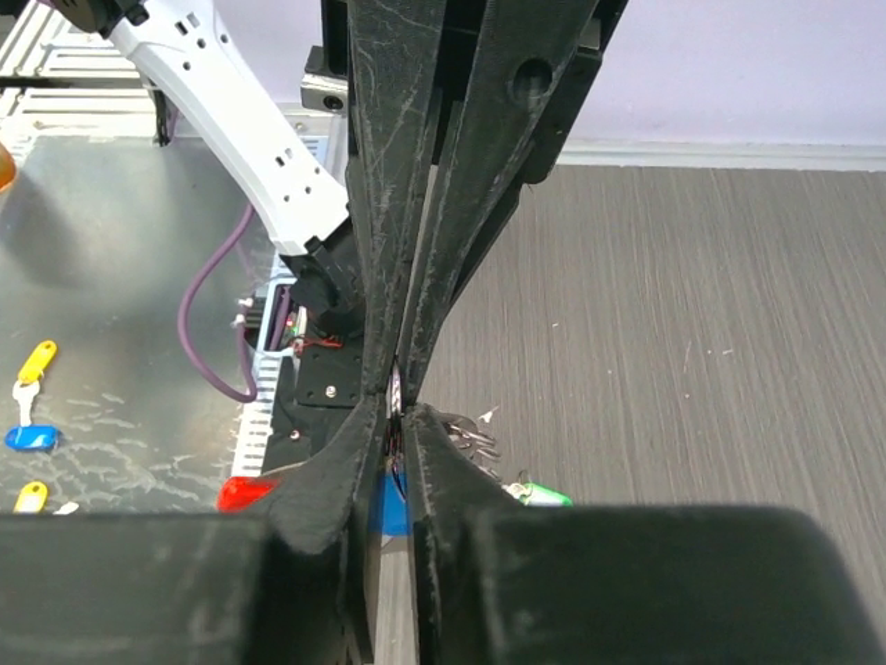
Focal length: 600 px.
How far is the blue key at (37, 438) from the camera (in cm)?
56.6
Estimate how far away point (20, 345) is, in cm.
60.6
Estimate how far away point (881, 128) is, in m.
0.73
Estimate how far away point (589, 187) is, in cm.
68.4
